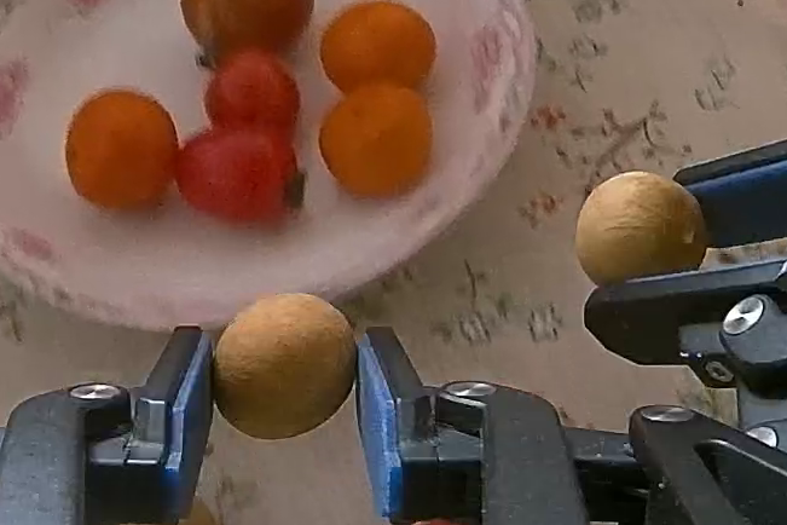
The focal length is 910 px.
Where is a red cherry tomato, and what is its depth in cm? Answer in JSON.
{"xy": [237, 173], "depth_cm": 24.7}
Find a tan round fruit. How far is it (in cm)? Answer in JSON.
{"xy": [284, 359], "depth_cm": 14.7}
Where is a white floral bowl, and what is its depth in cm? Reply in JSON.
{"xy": [97, 21], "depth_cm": 32.0}
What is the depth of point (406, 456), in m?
0.104
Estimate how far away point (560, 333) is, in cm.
23.1
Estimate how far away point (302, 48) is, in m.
0.298
